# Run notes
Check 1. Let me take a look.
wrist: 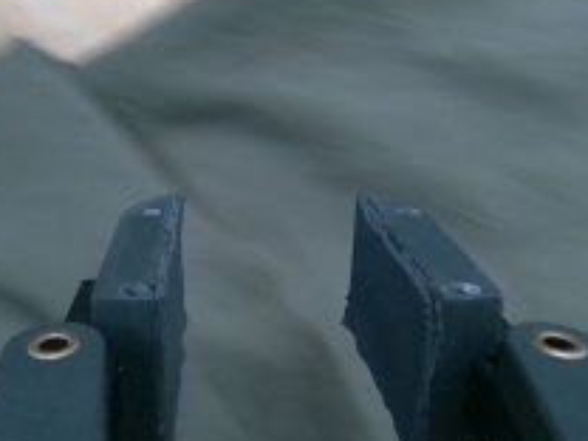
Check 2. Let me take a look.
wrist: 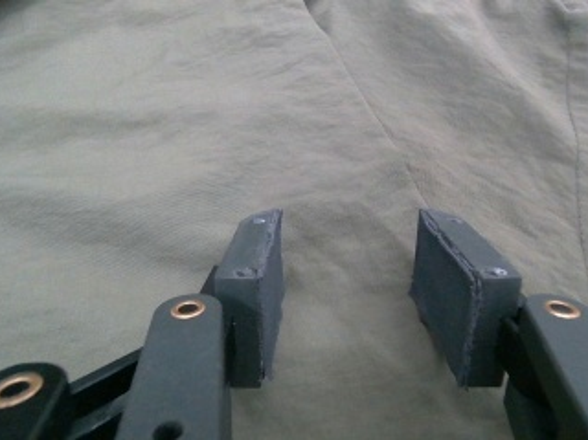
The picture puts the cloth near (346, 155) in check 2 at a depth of 0.16 meters.
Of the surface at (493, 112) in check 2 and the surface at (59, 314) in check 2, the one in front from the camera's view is the surface at (59, 314) in check 2.
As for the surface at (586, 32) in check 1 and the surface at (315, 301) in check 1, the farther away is the surface at (586, 32) in check 1.
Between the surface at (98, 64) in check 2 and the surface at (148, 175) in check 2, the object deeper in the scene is the surface at (98, 64) in check 2.
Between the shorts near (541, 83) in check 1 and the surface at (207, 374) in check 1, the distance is 0.16 meters.
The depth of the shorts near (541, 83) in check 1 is 0.24 meters.
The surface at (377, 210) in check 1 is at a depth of 0.10 meters.
